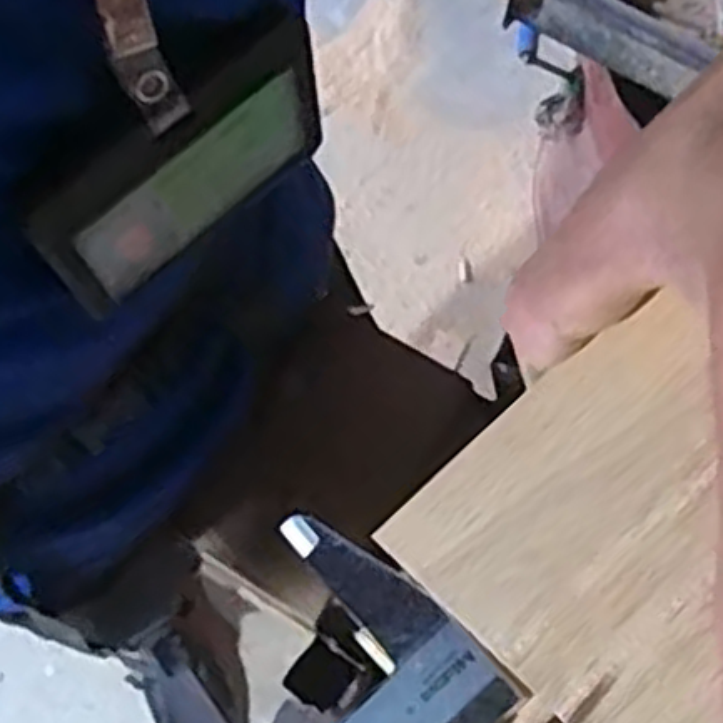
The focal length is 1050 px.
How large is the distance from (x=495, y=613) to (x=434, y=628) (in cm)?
1.1

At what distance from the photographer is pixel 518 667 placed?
17.5 centimetres

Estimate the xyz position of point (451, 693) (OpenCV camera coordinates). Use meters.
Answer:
(0.016, 0.058, 0.178)

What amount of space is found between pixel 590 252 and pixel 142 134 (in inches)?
6.14

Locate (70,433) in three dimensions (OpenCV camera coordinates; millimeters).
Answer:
(-115, 29, 422)

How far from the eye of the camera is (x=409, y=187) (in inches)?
59.11

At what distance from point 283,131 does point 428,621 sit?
0.209m

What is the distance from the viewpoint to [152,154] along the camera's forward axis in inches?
11.98

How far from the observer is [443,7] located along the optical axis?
1577 mm

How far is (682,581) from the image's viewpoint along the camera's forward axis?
16.8 centimetres

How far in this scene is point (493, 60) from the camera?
1530mm

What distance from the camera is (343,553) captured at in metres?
0.198

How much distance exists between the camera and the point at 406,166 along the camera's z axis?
1.518 meters

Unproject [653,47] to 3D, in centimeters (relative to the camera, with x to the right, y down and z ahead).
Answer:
(20.7, -22.0, 74.3)

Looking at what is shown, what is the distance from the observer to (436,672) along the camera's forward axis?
180 mm
